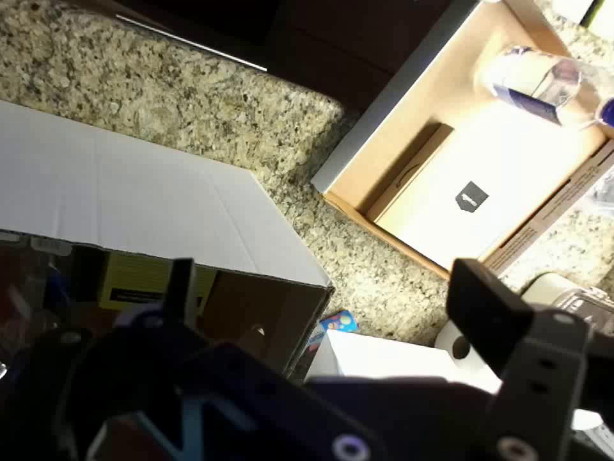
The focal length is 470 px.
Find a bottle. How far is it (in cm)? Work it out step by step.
Position in the image: (543, 82)
Edge pixels: (554, 122), (574, 60)
Size in pixels = √((574 − 554)² + (122 − 60)²) = 65 px
Actual size ≈ 7.3 cm
Depth = focal length × actual size ÷ size in pixels = 470 × 7.3 ÷ 65 = 52.8 cm
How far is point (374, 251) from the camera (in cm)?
73.0
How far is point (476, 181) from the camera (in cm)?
68.8
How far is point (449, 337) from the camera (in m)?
0.867
